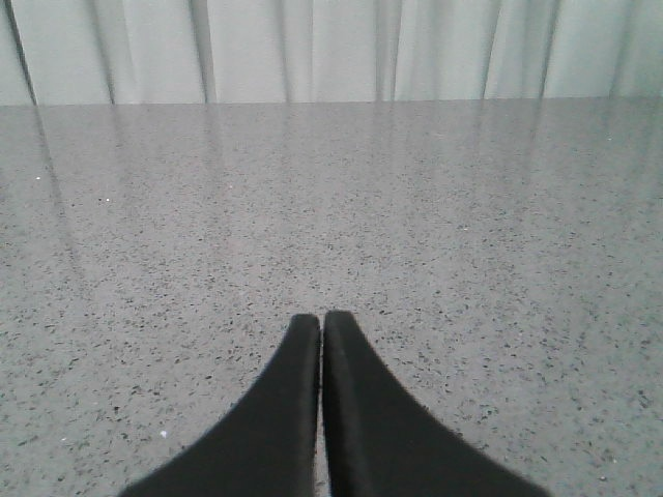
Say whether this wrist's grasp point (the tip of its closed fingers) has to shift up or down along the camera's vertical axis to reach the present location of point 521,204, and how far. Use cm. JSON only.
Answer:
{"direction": "up", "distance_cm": 4.7}

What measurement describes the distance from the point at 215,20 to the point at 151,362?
21.26 inches

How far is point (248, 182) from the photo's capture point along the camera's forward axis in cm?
46.1

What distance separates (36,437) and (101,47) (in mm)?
598

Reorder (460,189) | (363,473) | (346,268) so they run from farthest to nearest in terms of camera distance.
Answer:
(460,189) > (346,268) > (363,473)

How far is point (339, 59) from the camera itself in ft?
2.313

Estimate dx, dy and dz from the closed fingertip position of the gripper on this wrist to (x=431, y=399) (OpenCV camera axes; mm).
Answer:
(50, 48, 110)

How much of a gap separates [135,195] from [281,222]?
13.8 centimetres

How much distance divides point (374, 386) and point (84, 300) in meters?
0.257

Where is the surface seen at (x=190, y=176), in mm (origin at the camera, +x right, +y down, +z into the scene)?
(-118, -45, 476)

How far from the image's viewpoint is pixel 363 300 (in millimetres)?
296

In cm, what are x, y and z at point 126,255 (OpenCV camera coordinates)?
(-12.8, 2.0, 34.5)

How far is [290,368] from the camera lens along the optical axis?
0.300 feet

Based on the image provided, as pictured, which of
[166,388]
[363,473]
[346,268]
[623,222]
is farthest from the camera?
[623,222]

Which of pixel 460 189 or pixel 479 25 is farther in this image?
pixel 479 25

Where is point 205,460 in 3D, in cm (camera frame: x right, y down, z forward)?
(-1.4, 2.9, 6.3)

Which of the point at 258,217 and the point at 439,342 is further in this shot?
the point at 258,217

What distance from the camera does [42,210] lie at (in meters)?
0.411

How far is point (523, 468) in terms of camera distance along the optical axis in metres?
0.199

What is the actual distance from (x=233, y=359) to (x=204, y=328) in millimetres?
30

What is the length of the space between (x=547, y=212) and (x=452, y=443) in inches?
14.46

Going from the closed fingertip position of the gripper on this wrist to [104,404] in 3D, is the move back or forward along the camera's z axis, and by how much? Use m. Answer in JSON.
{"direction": "forward", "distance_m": 0.109}

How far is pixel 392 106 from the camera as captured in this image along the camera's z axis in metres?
0.697

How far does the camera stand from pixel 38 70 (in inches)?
27.16

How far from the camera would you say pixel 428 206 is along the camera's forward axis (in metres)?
0.411

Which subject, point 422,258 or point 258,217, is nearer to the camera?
point 422,258

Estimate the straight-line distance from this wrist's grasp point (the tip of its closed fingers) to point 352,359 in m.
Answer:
0.027
